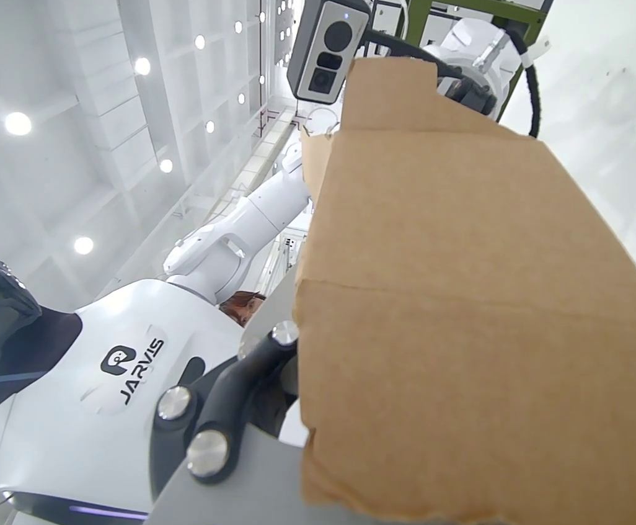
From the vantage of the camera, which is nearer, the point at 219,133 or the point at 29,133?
the point at 29,133

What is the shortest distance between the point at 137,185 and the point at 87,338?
5345 mm

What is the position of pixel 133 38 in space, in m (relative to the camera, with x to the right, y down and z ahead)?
(-2.774, -3.336, 4.099)

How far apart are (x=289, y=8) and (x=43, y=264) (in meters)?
6.873

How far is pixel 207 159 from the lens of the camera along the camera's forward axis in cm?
611.4

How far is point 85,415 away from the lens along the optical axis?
0.957 ft

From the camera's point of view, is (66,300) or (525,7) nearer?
(525,7)

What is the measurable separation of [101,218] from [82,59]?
210.6 centimetres

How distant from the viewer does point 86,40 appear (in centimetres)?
347.6

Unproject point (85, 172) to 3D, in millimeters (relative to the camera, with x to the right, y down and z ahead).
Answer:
(-3322, -1272, 4095)

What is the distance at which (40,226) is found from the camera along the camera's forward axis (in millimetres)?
3611

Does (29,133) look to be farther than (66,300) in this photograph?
No

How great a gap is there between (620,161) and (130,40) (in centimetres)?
591.9

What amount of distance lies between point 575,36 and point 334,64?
1.174 ft

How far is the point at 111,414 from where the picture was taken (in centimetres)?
29.4

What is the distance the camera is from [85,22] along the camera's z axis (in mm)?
3400

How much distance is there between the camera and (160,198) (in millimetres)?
5280

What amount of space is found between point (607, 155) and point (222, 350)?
48.4cm

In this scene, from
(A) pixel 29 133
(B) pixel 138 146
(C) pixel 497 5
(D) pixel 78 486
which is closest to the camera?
(D) pixel 78 486

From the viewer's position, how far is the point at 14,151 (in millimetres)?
3224

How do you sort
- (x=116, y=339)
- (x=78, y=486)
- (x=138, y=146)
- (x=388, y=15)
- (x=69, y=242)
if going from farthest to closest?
(x=138, y=146), (x=69, y=242), (x=388, y=15), (x=116, y=339), (x=78, y=486)

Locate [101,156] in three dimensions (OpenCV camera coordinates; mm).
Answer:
(-3189, -1547, 4217)

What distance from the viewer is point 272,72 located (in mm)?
6854
